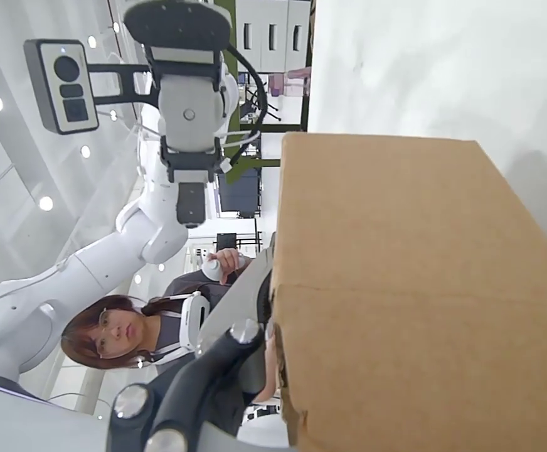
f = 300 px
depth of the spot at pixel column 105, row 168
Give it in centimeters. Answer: 613.7cm
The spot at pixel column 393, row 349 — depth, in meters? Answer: 0.061m
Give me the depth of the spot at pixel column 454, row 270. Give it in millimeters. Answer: 74mm
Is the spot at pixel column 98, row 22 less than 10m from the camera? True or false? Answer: True
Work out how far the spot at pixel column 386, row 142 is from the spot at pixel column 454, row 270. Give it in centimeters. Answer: 6.4cm
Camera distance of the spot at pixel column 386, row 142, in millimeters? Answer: 119mm
